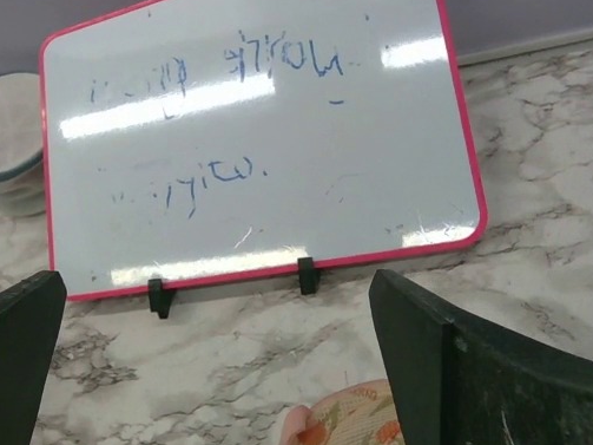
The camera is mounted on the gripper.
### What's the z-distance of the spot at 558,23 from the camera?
approx. 558 mm

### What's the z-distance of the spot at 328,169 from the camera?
approx. 452 mm

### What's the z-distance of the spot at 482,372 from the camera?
approx. 87 mm

